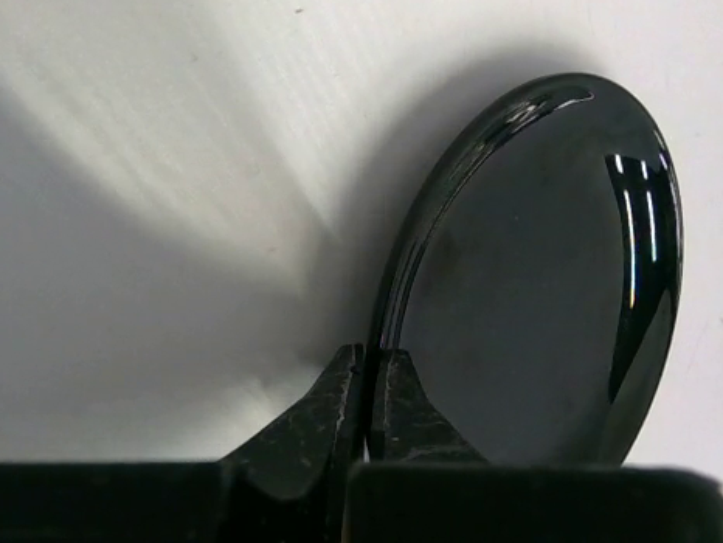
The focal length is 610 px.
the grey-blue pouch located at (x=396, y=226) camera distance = not in this picture
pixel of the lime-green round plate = not in frame
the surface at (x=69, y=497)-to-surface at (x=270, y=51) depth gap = 3 inches
